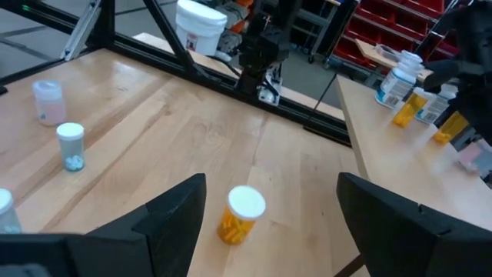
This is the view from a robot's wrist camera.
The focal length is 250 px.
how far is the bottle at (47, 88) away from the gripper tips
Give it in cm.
36.8 cm
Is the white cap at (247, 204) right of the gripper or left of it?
Left
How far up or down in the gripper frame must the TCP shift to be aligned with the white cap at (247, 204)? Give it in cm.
11.2 cm down
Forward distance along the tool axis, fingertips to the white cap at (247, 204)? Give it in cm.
14.3 cm
